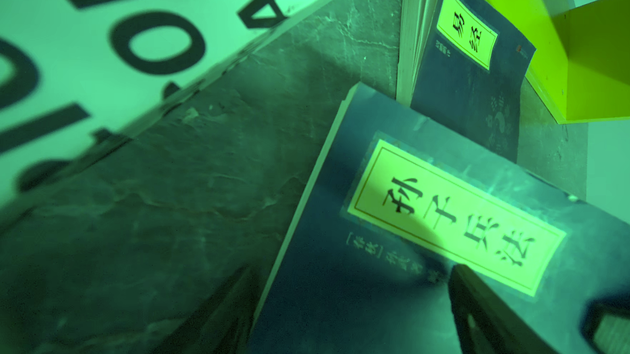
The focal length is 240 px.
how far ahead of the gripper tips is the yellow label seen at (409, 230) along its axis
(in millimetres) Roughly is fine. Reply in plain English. I'd say 11 millimeters.
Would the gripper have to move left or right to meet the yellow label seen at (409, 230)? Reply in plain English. Pretty sure it's right.
